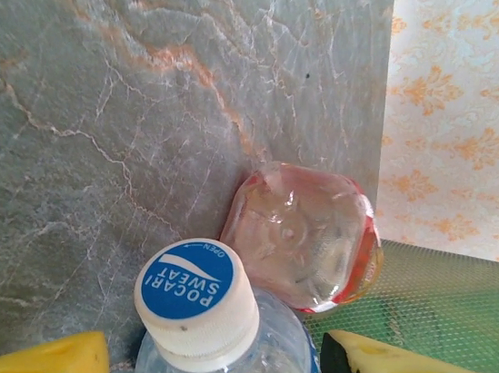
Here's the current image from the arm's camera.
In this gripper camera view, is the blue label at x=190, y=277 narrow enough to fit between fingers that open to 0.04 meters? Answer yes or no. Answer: Yes.
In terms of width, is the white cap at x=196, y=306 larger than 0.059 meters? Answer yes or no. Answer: No.
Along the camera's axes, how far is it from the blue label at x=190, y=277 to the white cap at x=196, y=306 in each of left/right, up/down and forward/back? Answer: 0.002 meters right, then 0.006 meters down, then 0.006 meters back.
